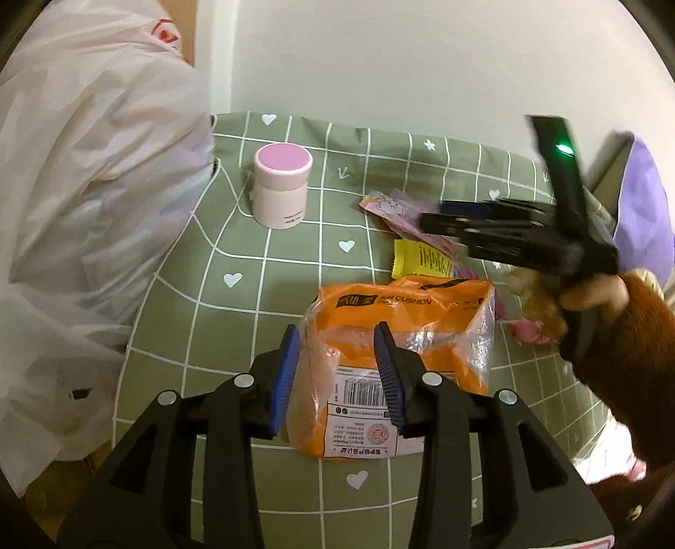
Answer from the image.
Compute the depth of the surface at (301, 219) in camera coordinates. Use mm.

240 millimeters

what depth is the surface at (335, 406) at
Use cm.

15.2 centimeters

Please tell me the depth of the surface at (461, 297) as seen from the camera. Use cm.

16.3 centimeters

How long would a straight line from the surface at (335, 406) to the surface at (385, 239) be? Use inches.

6.4 inches

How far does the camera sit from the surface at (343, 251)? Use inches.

9.2 inches

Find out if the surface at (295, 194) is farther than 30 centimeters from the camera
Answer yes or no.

no

